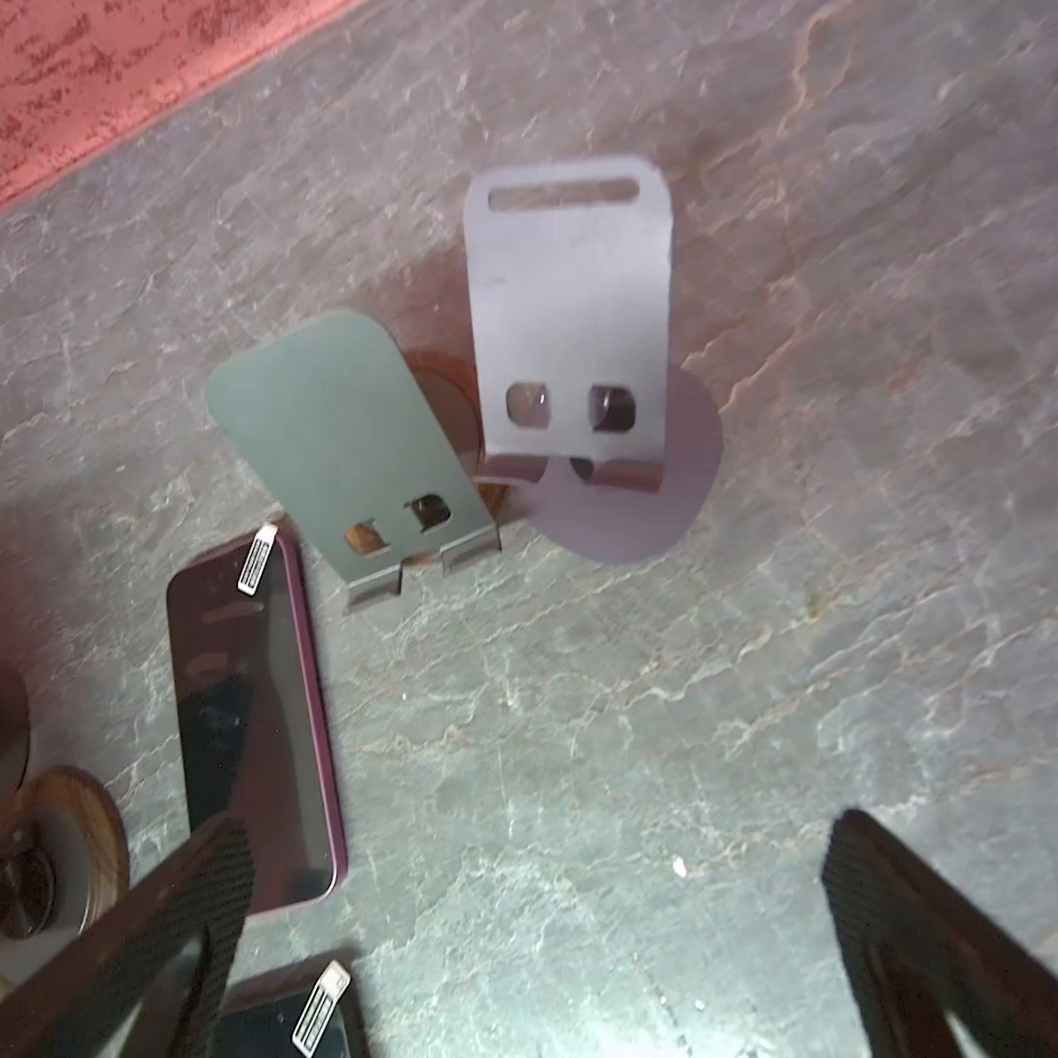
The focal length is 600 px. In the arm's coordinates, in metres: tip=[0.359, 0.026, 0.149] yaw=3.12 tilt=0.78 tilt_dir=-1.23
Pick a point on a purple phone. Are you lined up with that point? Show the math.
Purple phone: at (247, 682)
Where the gripper would land, going straight down: (649, 751)
Gap right in the image ≈ -0.174 m
Gap up in the image ≈ 0.023 m
Image right, in the arm's axes = (cos(yaw), sin(yaw)) = (cos(3.12), sin(3.12)) = (-1.000, 0.022)
Image up, in the arm's axes = (-sin(yaw), cos(yaw)) = (-0.022, -1.000)
Move = gap right · image right + gap up · image up = -0.174 · (-1.000, 0.022) + 0.023 · (-0.022, -1.000) = (0.173, -0.027) m
Goal = tip + move = (0.359, 0.026) + (0.173, -0.027) = (0.532, -0.001) m
Distance to move = √(0.173² + (-0.027)²) = 0.175 m
Lined up (within 0.02 m)? 0.175 ≥ 0.02, so no
